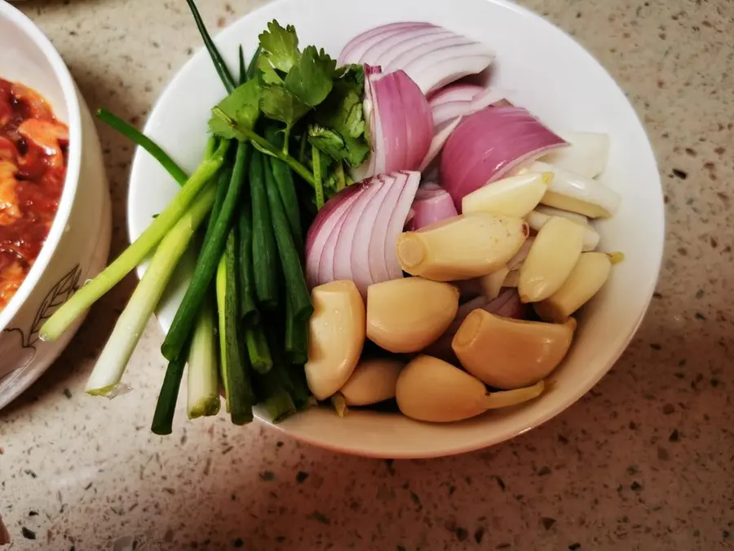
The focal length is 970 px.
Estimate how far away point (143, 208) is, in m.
0.274
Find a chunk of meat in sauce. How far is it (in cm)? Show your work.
Pixel: (45, 139)
Endpoints: (23, 121), (64, 159)
Size in pixels = √((64 - 23)² + (159 - 121)²) = 56 px
True size ≈ 1.7 cm
Depth = focal length · true size / size in pixels = 970 · 1.7 / 56 = 29.4 cm
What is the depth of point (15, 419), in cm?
30.5
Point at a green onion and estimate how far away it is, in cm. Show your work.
Pixel: (206, 262)
Endpoints: (169, 360), (247, 146)
Size in pixels = √((247 - 169)² + (360 - 146)²) = 228 px
True size ≈ 6.2 cm
Depth = focal length · true size / size in pixels = 970 · 6.2 / 228 = 26.4 cm
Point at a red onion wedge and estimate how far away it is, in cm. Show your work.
Pixel: (419, 54)
Endpoints: (346, 46), (491, 60)
Size in pixels = √((491 - 346)² + (60 - 46)²) = 146 px
True size ≈ 4.4 cm
Depth = focal length · true size / size in pixels = 970 · 4.4 / 146 = 29.2 cm
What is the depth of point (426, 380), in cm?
25.7
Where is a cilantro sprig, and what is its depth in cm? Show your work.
Pixel: (300, 108)
Endpoints: (254, 59), (352, 166)
Size in pixels = √((352 - 254)² + (166 - 59)²) = 145 px
True size ≈ 4.2 cm
Depth = focal length · true size / size in pixels = 970 · 4.2 / 145 = 28.1 cm
